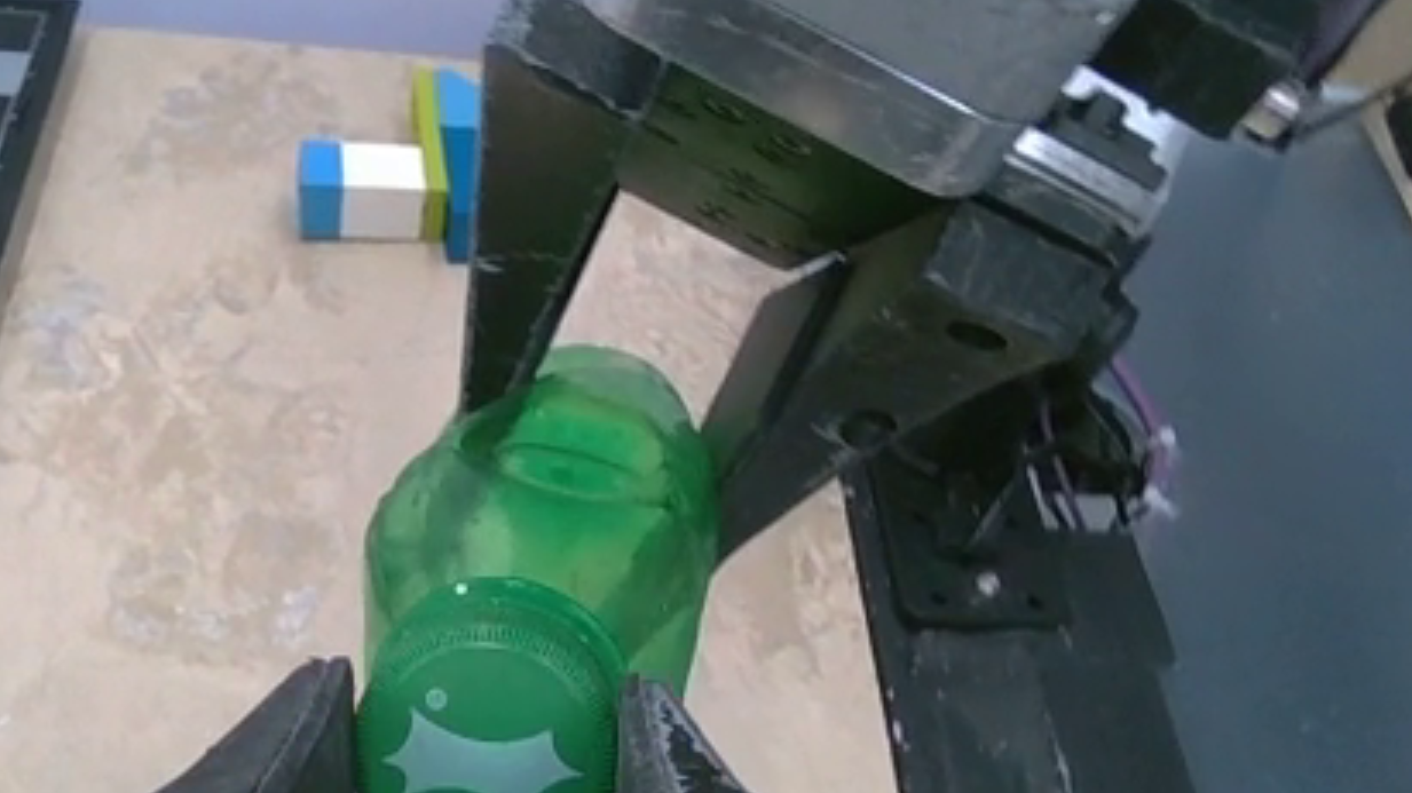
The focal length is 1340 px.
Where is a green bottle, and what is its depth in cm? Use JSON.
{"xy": [547, 544], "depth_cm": 17.4}
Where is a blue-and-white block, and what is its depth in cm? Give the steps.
Position in the image: (365, 193)
Endpoints: (300, 190), (434, 190)
Span in the image = 434 - 300 = 134 px
Physical span ≈ 6.1 cm
Distance from the camera = focal length · physical span / span in the image = 1340 · 6.1 / 134 = 61.0 cm
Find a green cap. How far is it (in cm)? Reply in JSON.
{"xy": [486, 770], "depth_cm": 13.9}
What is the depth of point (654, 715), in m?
0.128
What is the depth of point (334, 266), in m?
0.625
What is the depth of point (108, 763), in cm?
46.0
